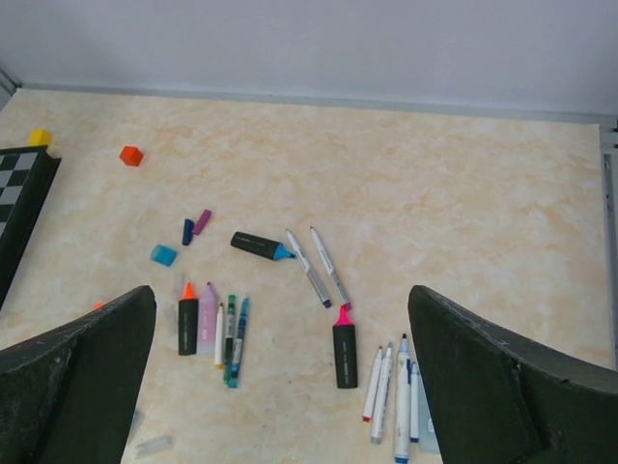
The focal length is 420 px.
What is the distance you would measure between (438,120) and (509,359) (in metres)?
0.63

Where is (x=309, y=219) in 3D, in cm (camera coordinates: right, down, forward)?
(0.0, -1.7, 60.9)

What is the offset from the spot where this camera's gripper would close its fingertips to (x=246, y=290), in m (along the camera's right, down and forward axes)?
(-0.076, 0.059, 0.421)

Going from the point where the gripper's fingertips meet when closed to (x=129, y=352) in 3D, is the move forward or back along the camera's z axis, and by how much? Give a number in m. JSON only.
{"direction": "back", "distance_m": 0.029}

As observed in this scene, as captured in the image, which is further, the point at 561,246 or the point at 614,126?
the point at 614,126

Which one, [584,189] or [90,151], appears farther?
[90,151]

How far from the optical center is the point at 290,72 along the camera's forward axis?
0.70 meters

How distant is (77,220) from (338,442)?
534 millimetres

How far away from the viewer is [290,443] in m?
0.47

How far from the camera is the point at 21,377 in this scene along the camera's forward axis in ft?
0.23

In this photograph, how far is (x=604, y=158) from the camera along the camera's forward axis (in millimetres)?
592

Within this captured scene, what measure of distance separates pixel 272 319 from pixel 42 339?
46.2cm

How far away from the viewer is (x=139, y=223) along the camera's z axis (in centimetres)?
65.5

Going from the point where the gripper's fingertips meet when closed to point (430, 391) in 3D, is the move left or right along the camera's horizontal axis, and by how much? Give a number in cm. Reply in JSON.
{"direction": "right", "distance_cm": 4.6}

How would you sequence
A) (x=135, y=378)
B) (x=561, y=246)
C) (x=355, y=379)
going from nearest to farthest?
1. (x=135, y=378)
2. (x=355, y=379)
3. (x=561, y=246)

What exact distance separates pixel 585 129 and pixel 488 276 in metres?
0.28

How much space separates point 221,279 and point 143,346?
459 mm

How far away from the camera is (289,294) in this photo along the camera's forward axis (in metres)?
0.56

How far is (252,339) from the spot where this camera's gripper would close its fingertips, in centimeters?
41.0

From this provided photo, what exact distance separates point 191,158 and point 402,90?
0.37 meters

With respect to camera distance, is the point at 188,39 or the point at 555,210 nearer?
the point at 555,210

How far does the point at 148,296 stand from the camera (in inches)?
5.32

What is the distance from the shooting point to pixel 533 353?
0.09m

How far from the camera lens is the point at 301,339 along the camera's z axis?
526 mm

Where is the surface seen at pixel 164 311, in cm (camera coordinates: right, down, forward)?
(-20.2, 11.1, 57.5)

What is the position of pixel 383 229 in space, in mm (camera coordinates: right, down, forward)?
(103, -3, 582)

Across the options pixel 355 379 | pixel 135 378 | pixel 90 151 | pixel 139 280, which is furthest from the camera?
pixel 90 151
